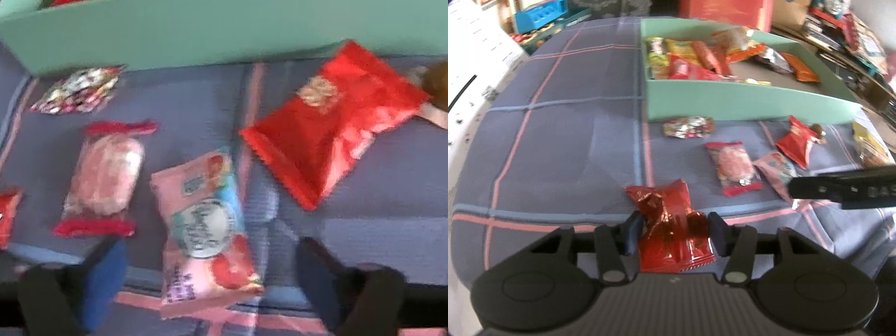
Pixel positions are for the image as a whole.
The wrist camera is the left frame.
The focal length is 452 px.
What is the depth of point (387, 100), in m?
0.185
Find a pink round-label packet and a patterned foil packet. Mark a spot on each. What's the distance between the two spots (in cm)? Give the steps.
Pink round-label packet: pixel (205, 227), depth ≈ 18.4 cm
Patterned foil packet: pixel (77, 91), depth ≈ 24.7 cm
Gap in the image plane ≈ 9.6 cm
Depth gap = 24.7 - 18.4 = 6.3 cm
Total distance = sqrt(gap in the image plane^2 + depth gap^2) = sqrt(9.6^2 + 6.3^2) = 11.5 cm
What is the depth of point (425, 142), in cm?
18.5
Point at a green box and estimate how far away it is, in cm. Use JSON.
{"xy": [313, 15], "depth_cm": 20.0}
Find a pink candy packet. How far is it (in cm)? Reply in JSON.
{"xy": [105, 178], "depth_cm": 21.3}
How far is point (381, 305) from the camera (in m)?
0.073
